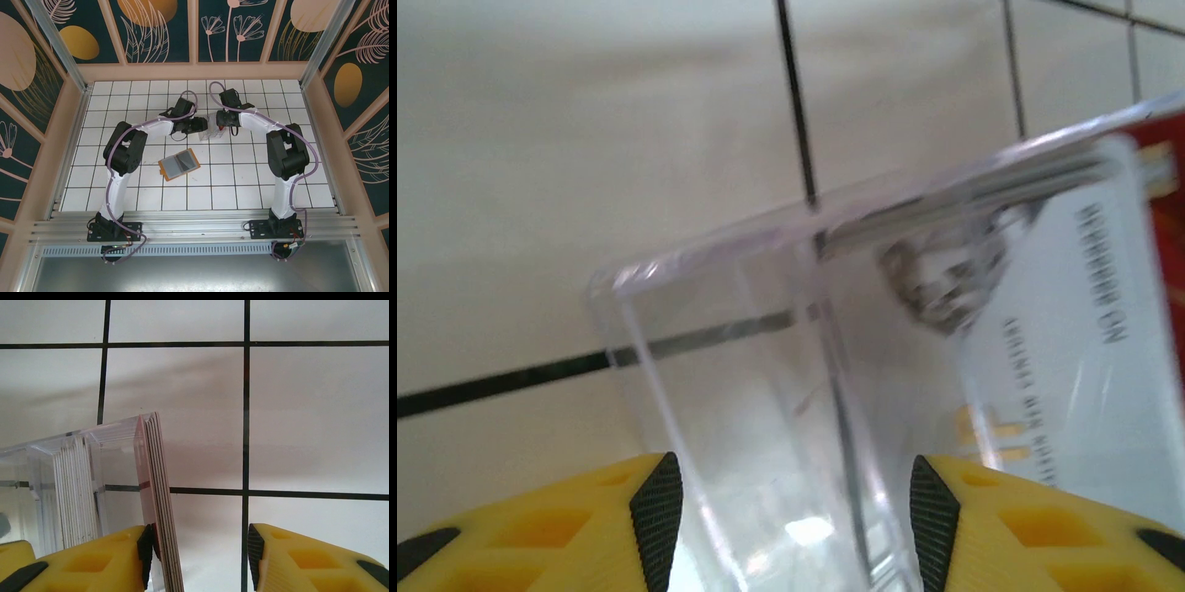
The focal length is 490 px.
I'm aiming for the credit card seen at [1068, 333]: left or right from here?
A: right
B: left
A

